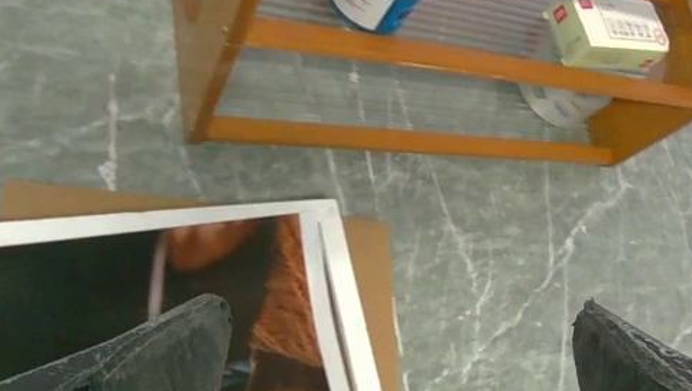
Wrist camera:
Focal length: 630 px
depth check: the spot at pixel (561, 156) vs the spot at pixel (447, 292), which is farther
Return JSON.
=> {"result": "spot at pixel (561, 156)"}
depth check: the spot at pixel (470, 188) vs the spot at pixel (282, 335), which is farther
Return JSON.
=> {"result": "spot at pixel (470, 188)"}
depth check: the spot at pixel (337, 315) vs the spot at pixel (684, 310), which is farther
Return JSON.
=> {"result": "spot at pixel (684, 310)"}
Depth to the spot at pixel (564, 84), please. Use cm. Return JSON.
=> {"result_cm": 52.5}
How much distance lies between the spot at pixel (564, 84) and the spot at pixel (447, 292), point to point, in cm? Return JSON.
=> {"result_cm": 21.7}
